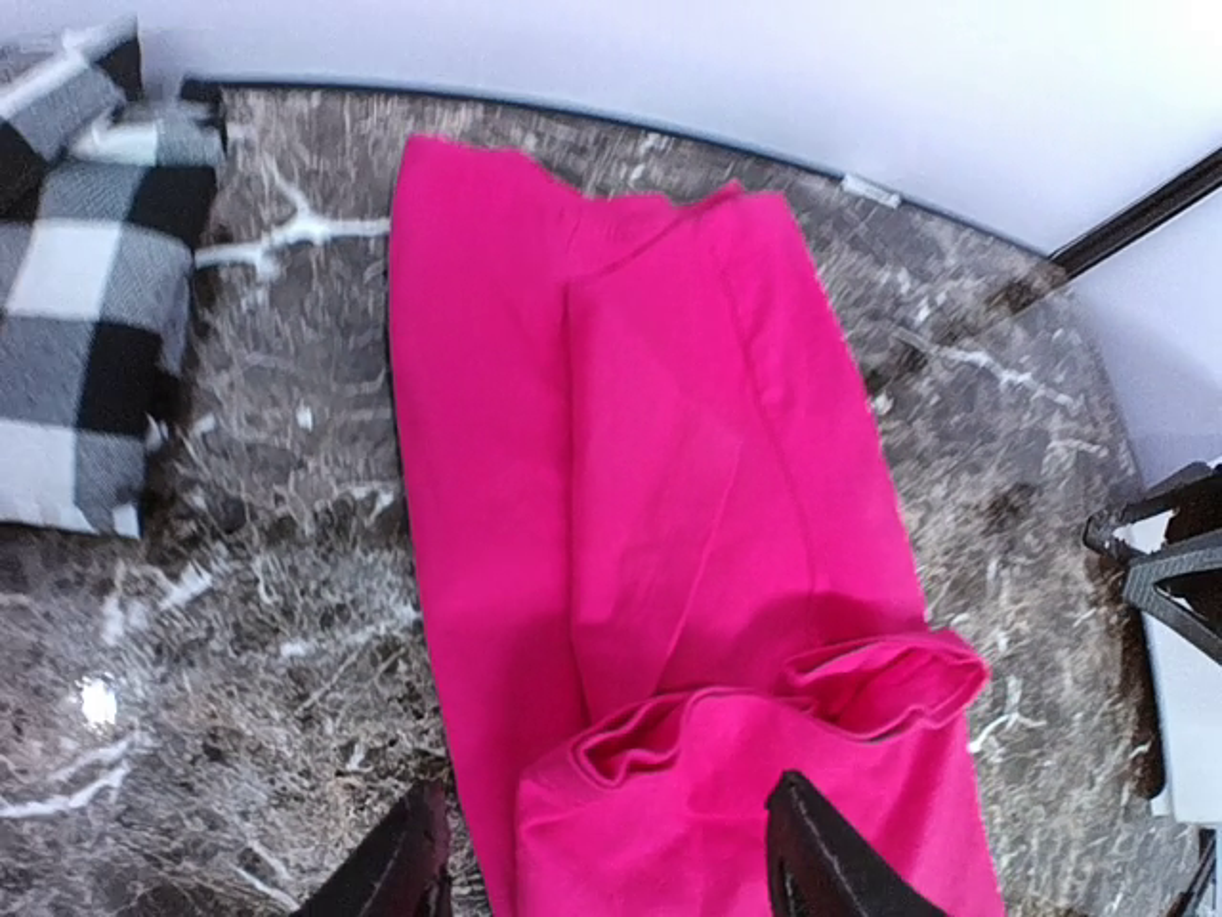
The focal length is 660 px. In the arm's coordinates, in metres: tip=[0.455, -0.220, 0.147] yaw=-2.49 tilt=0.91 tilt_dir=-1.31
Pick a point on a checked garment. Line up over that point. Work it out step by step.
Checked garment: pixel (86, 287)
Spot straight below the gripper: (447, 762)
Gap right in the image ≈ -0.139 m
Gap up in the image ≈ 0.128 m
Image right, in the arm's axes = (cos(yaw), sin(yaw)) = (cos(-2.49), sin(-2.49)) = (-0.795, -0.606)
Image up, in the arm's axes = (-sin(yaw), cos(yaw)) = (0.606, -0.795)
Move = gap right × image right + gap up × image up = -0.139 × (-0.795, -0.606) + 0.128 × (0.606, -0.795) = (0.188, -0.018) m
Target = tip + move = (0.455, -0.220) + (0.188, -0.018) = (0.643, -0.238) m
Length of the move = √(0.188² + (-0.018)²) = 0.189 m
Lined up before moving (within 0.02 m)? 0.189 ≥ 0.02, so no
